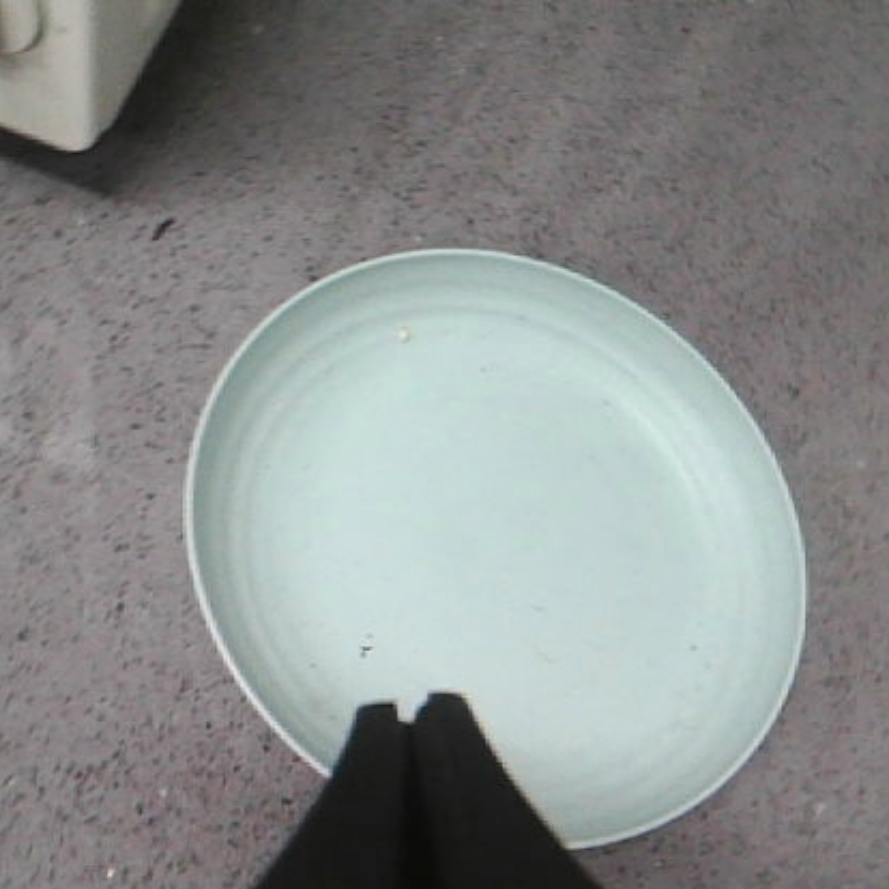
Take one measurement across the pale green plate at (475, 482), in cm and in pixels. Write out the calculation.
Actual span ≈ 20.4 cm
Edges: (193, 444), (802, 628)
Span in the image = √((802 - 193)² + (628 - 444)²) = 636 px
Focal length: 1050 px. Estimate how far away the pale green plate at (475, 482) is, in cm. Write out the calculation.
Distance from the camera = focal length · actual span / span in the image = 1050 · 20.4 / 636 = 33.7 cm
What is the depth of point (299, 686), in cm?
31.3
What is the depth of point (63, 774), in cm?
29.2
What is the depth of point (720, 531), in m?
0.37
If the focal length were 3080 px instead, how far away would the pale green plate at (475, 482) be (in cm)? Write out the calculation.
Distance from the camera = focal length · actual span / span in the image = 3080 · 20.4 / 636 = 98.8 cm
